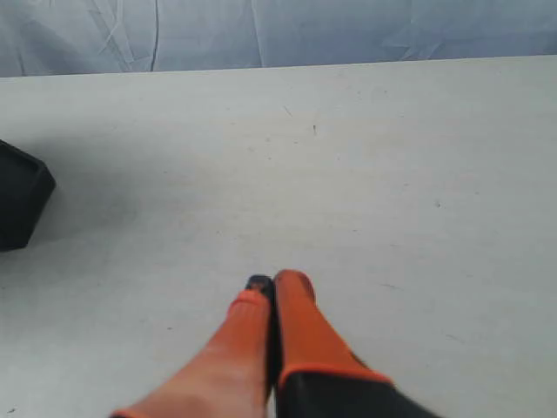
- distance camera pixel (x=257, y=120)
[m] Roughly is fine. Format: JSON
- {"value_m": 0.54}
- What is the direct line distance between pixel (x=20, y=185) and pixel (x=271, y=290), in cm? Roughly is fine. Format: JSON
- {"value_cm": 40}
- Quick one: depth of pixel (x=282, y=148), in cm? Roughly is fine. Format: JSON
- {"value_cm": 49}
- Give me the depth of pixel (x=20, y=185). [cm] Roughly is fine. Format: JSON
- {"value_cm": 42}
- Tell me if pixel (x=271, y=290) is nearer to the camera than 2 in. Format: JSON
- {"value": false}
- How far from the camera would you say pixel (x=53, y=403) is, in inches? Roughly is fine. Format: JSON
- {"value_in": 11}
